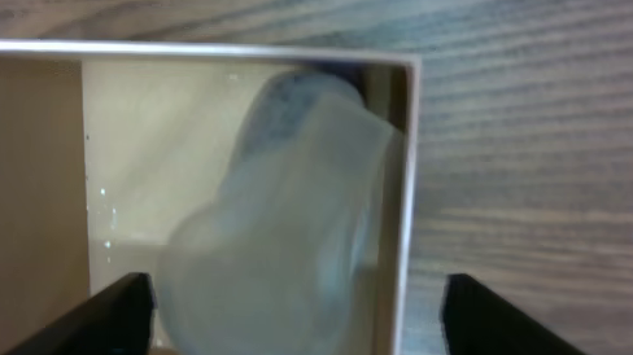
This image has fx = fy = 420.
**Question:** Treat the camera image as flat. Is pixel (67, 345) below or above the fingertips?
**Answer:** Below.

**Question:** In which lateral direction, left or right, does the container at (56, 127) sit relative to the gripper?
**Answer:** Left.

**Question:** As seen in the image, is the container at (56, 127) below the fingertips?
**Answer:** No.

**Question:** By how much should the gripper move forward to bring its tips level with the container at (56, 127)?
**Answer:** 147 mm.

